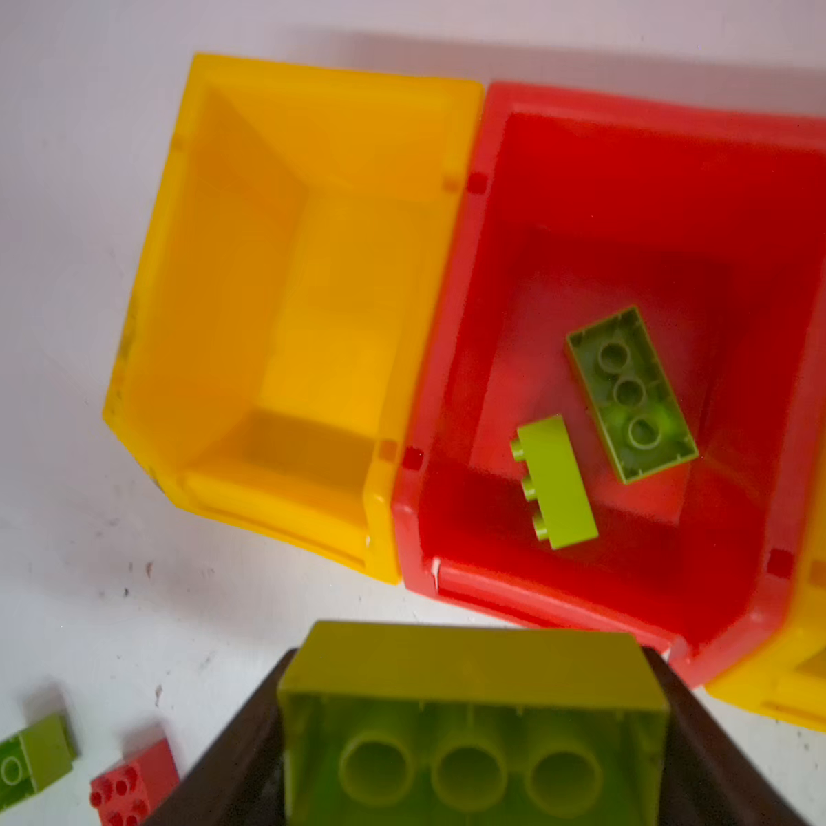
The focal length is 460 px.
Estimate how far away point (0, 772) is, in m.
0.251
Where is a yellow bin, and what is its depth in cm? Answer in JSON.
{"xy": [289, 273], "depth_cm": 24.9}
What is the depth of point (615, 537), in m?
0.211
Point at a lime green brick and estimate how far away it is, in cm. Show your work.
Location: (404, 744)
Opposite edges: (283, 724), (666, 724)
Size in pixels = 666 - 283 = 383 px
Real size ≈ 5.4 cm
Depth = focal length · real size / size in pixels = 460 · 5.4 / 383 = 6.5 cm
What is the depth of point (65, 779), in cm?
26.5
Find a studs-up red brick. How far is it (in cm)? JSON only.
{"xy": [129, 793], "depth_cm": 23.4}
